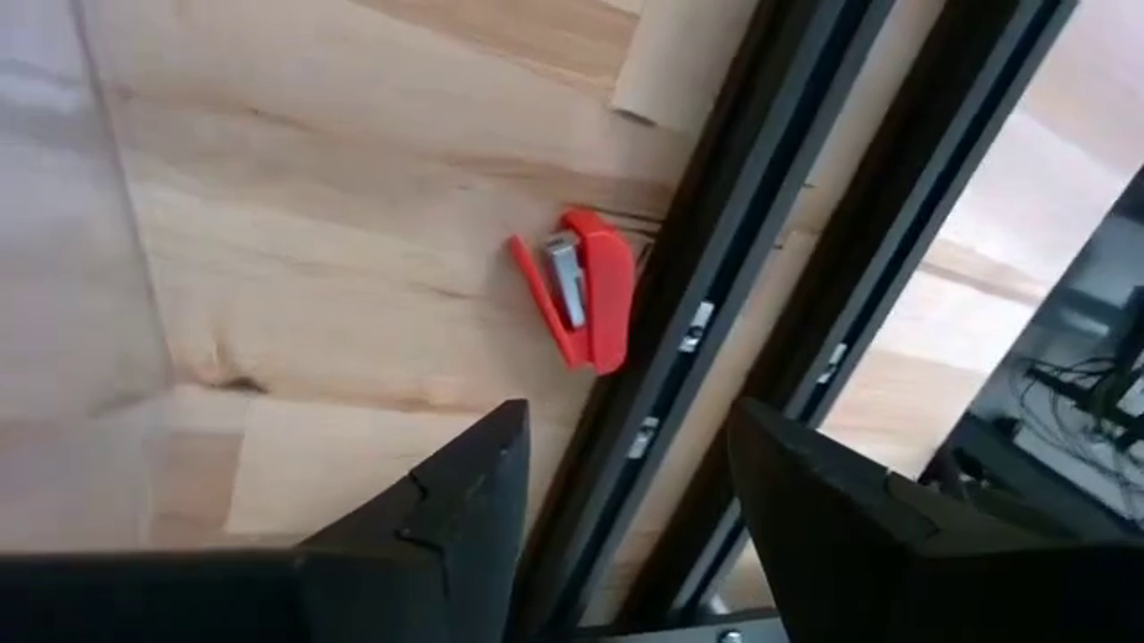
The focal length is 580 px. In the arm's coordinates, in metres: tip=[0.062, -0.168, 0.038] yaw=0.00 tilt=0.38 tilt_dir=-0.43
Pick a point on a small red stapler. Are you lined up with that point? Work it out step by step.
Small red stapler: pixel (581, 293)
Spot straight below the gripper: (572, 324)
Error right in the picture ≈ 0.002 m
Error up in the picture ≈ 0.007 m
Picture right, in the arm's axes = (cos(yaw), sin(yaw)) = (cos(0.00), sin(0.00)) = (1.000, 0.000)
Picture up, in the arm's axes = (-sin(yaw), cos(yaw)) = (0.000, 1.000)
Move = error right × picture right + error up × picture up = 0.002 × (1.000, 0.000) + 0.007 × (0.000, 1.000) = (0.002, 0.007) m
Target = tip + move = (0.062, -0.168) + (0.002, 0.007) = (0.064, -0.161) m
Length of the move = √(0.002² + 0.007²) = 0.007 m
Lined up (within 0.02 m)? 0.007 < 0.02, so yes
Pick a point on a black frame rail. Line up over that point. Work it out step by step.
Black frame rail: pixel (717, 340)
Spot straight below the gripper: (572, 324)
Error right in the picture ≈ 0.039 m
Error up in the picture ≈ -0.010 m
Picture right, in the arm's axes = (cos(yaw), sin(yaw)) = (cos(0.00), sin(0.00)) = (1.000, 0.000)
Picture up, in the arm's axes = (-sin(yaw), cos(yaw)) = (0.000, 1.000)
Move = error right × picture right + error up × picture up = 0.039 × (1.000, 0.000) + (-0.010) × (0.000, 1.000) = (0.039, -0.010) m
Target = tip + move = (0.062, -0.168) + (0.039, -0.010) = (0.101, -0.178) m
Length of the move = √(0.039² + (-0.010)²) = 0.040 m
Lined up already (within 0.02 m)? 0.040 ≥ 0.02, so no
